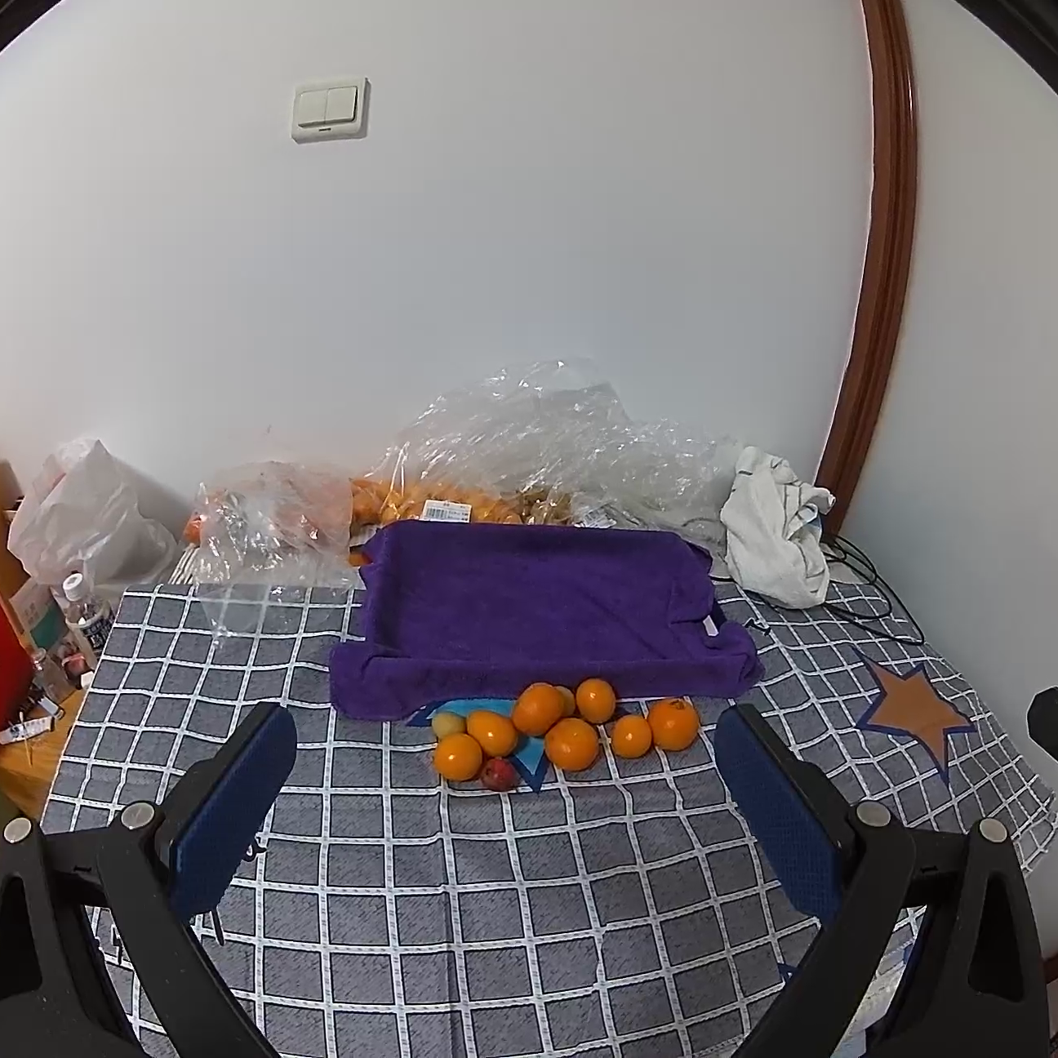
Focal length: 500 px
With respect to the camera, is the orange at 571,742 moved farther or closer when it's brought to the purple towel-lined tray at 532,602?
farther

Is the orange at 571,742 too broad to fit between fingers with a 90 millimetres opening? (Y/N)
N

